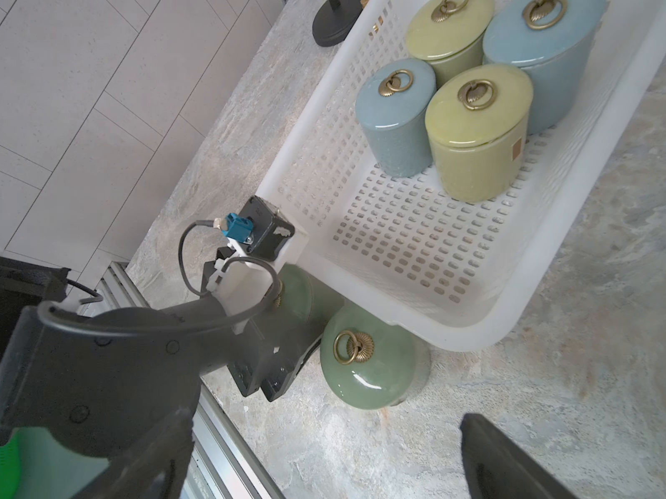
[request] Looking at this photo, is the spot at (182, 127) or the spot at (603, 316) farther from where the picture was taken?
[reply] The spot at (182, 127)
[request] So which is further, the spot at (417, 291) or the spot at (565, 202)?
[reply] The spot at (417, 291)
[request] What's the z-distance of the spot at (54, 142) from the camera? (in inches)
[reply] 20.9 inches
